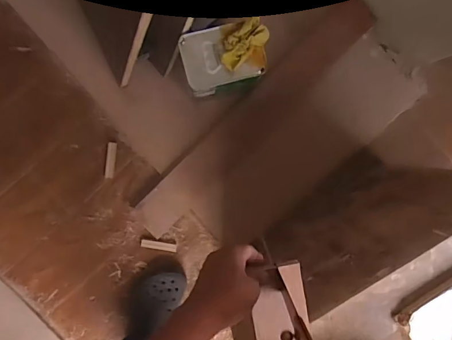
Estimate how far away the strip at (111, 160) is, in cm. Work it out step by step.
Opposite edges: (112, 141), (108, 178)
True size ≈ 9.1 cm
Size in the image = sqrt((112 - 108)^2 + (178 - 141)^2) = 37 px
Focal length ≈ 410 px
Distance = focal length * true size / size in the image = 410 * 9.1 / 37 = 100.8 cm
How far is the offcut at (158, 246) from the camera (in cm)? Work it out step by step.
Opposite edges: (140, 242), (176, 248)
True size ≈ 9.3 cm
Size in the image = sqrt((176 - 140)^2 + (248 - 242)^2) = 36 px
Distance = focal length * true size / size in the image = 410 * 9.3 / 36 = 105.9 cm
